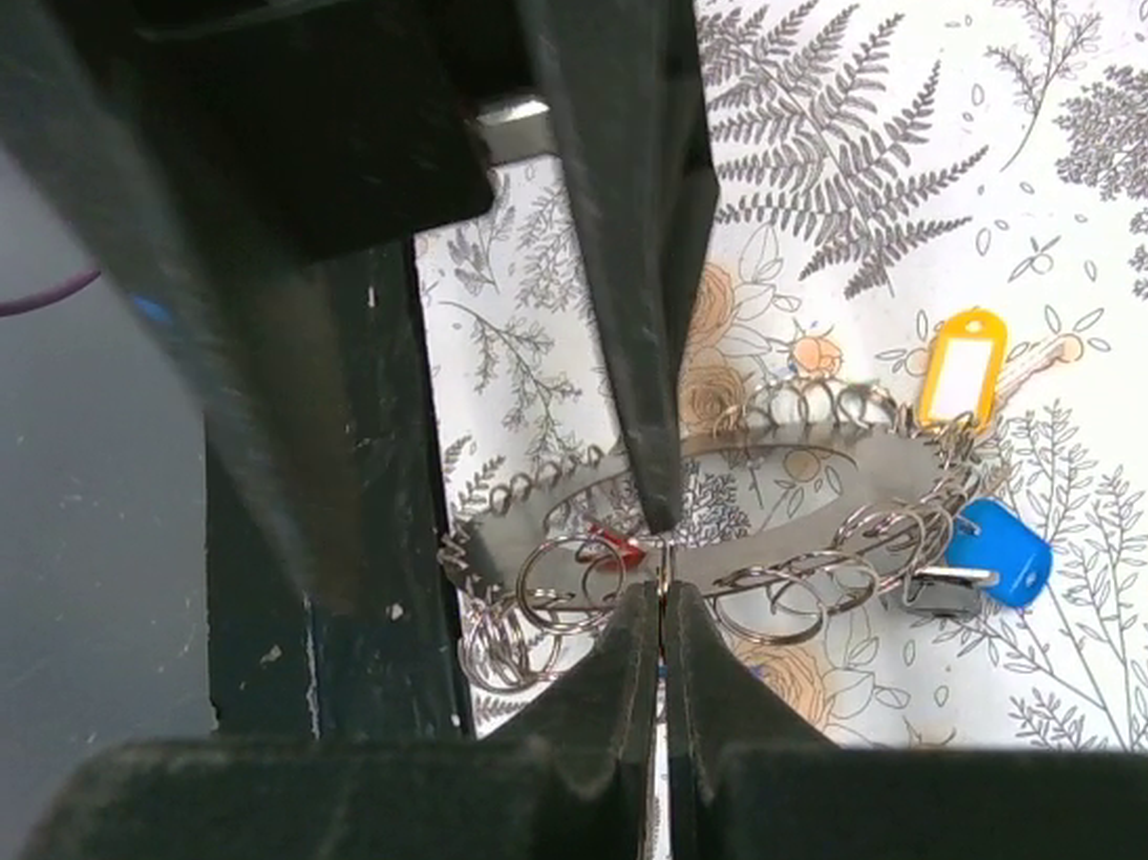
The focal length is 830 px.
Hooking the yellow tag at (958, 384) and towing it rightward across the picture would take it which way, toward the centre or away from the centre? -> away from the centre
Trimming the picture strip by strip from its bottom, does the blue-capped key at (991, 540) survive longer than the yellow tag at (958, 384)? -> no
